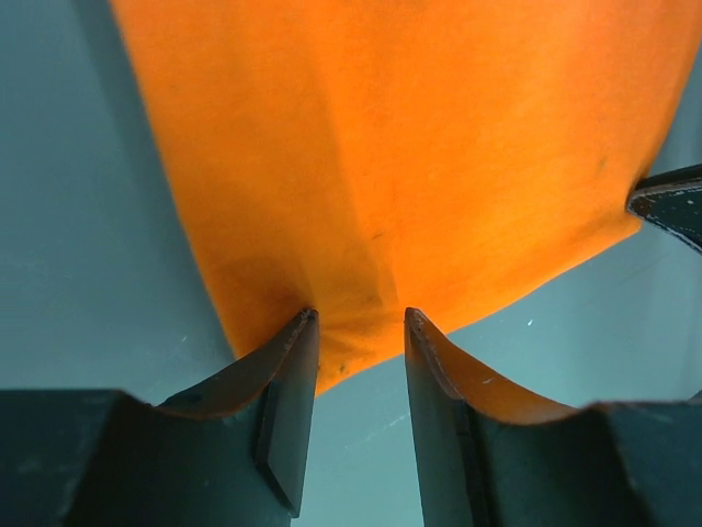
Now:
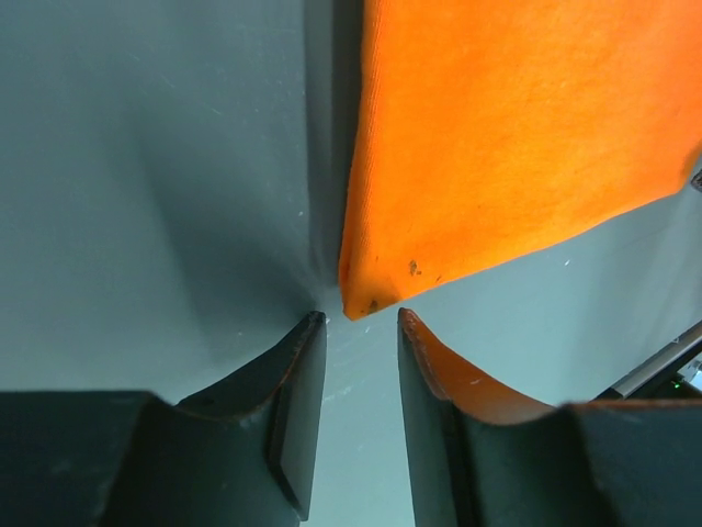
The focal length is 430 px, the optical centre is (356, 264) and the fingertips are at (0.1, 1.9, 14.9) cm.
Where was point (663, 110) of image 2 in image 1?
[579, 166]
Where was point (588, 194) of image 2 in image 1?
[510, 261]
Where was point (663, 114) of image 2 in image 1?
[581, 170]
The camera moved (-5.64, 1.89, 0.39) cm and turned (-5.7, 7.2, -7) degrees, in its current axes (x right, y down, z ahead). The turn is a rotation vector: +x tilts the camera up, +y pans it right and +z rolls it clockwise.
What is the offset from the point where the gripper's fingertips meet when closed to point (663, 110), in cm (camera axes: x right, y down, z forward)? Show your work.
Match in image 1: (579, 166)
Lens distortion: small
Without the rotation = (579, 166) rotated by (5.7, -7.2, 7) degrees = (531, 151)
Parallax in x = 531 - 663 = -132 px
Pixels from centre = 531 - 356 = 175 px
Depth = (focal length · move right - pixels from centre · move ahead) / parallax = (430 · (-5.64) - 175 · 0.39) / (-132) = (-2425.2 - 68.25) / (-132) = -2493.45 / (-132) = 18.9 cm
Right of the camera ≈ 13.7 cm
Down from the camera ≈ -6.9 cm
Offset = (right, down, depth) - fingertips = (13.7, -6.9, 18.9) - (0.1, 1.9, 14.9) = (13.6, -8.8, 4.0) cm
Between the fingers? no
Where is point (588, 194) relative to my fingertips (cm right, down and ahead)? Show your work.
Match in image 1: (510, 261)
Lens distortion: small
Without the rotation = (510, 261) rotated by (5.7, -7.2, 7) degrees = (454, 234)
Parallax in x = 454 - 588 = -134 px
Pixels from centre = 454 - 356 = 98 px
Depth = (focal length · move right - pixels from centre · move ahead) / parallax = (430 · (-5.64) - 98 · 0.39) / (-134) = (-2425.2 - 38.22) / (-134) = -2463.42 / (-134) = 18.4 cm
Right of the camera = (x - centre x) · depth / focal length = (588 - 356) · 18.4 / 430 = 9.9 cm
Down from the camera = (y - centre y) · depth / focal length = (194 - 264) · 18.4 / 430 = -3.0 cm
Offset = (right, down, depth) - fingertips = (9.9, -3.0, 18.4) - (0.1, 1.9, 14.9) = (9.8, -4.9, 3.5) cm
Between the fingers? no
